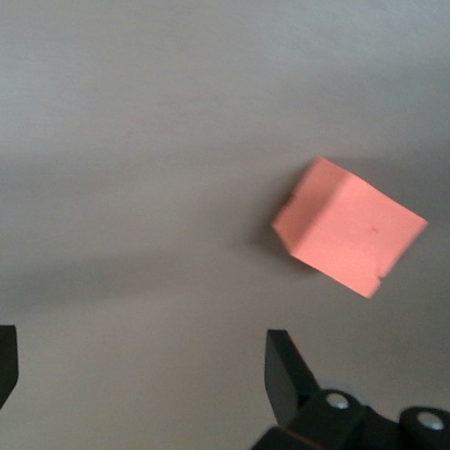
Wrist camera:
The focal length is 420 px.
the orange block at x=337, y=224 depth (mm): 258
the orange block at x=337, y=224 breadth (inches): 3.1
